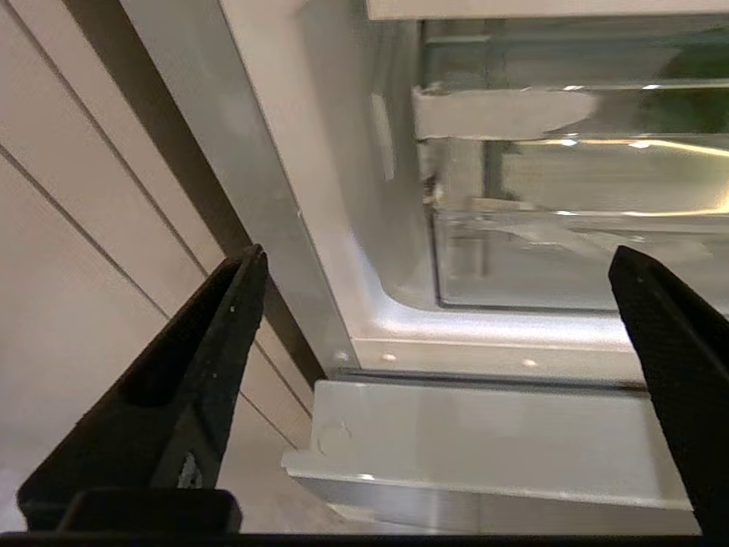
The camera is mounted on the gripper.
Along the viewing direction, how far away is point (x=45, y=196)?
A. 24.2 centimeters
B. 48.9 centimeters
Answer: A.
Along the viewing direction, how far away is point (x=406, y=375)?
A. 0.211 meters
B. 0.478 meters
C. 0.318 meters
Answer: C.
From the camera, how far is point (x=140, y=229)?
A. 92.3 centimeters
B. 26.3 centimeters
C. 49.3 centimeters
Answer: B.
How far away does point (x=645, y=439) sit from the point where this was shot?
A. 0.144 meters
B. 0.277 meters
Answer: B.
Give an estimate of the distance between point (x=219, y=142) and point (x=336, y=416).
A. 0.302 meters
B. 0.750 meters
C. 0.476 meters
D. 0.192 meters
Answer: D.
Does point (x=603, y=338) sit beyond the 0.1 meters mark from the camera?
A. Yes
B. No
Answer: A.
